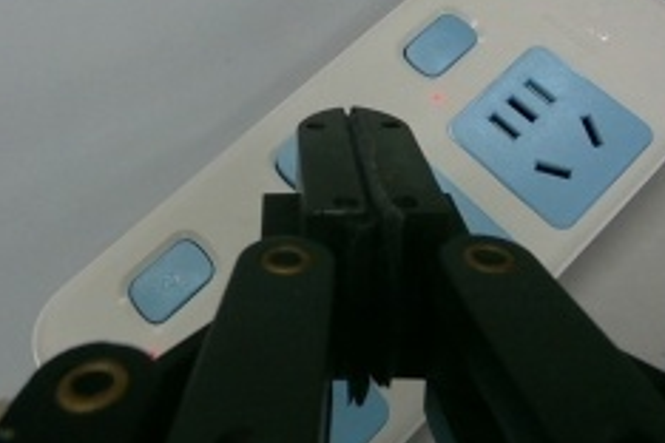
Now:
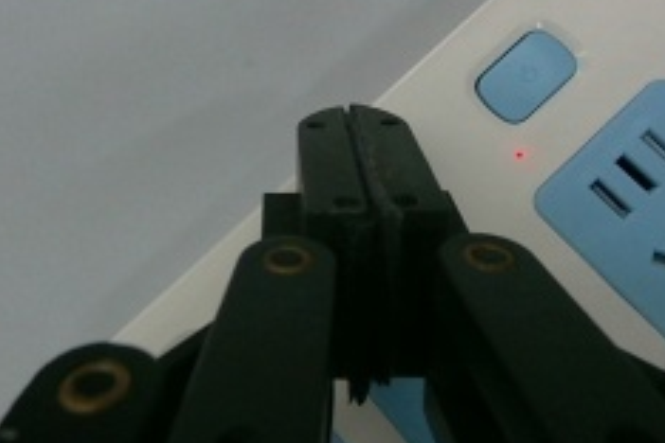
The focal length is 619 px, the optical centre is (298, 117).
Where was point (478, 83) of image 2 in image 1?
[406, 50]
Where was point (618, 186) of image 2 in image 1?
[508, 118]
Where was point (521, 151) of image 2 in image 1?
[438, 96]
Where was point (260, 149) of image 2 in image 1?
[236, 125]
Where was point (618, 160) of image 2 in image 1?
[508, 100]
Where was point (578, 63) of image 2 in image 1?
[477, 36]
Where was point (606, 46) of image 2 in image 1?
[497, 25]
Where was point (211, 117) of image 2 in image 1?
[196, 102]
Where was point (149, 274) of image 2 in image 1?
[141, 224]
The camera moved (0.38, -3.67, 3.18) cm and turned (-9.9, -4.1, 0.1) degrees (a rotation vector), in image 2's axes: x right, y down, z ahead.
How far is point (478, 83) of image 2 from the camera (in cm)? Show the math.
Same point in image 1: (406, 50)
Lens distortion: small
Corrected for the turn = (406, 50) rotated by (9.9, 4.1, -0.1) degrees = (457, -64)
Disparity in y = -64 − 83 = -147 px
Pixels from centre = -64 − 117 = -181 px
Depth = (focal length × move down − pixels from centre × move ahead) / disparity = (619 × (-3.67) − (-181) × 3.18) / (-147) = (-2271.73 − (-575.58)) / (-147) = -1696.15 / (-147) = 11.5 cm
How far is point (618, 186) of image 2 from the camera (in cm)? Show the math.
Same point in image 1: (508, 118)
Lens distortion: small
Corrected for the turn = (508, 118) rotated by (9.9, 4.1, -0.1) degrees = (562, 8)
Disparity in y = 8 − 186 = -178 px
Pixels from centre = 8 − 117 = -109 px
Depth = (focal length × move down − pixels from centre × move ahead) / disparity = (619 × (-3.67) − (-109) × 3.18) / (-178) = (-2271.73 − (-346.62)) / (-178) = -1925.11 / (-178) = 10.8 cm
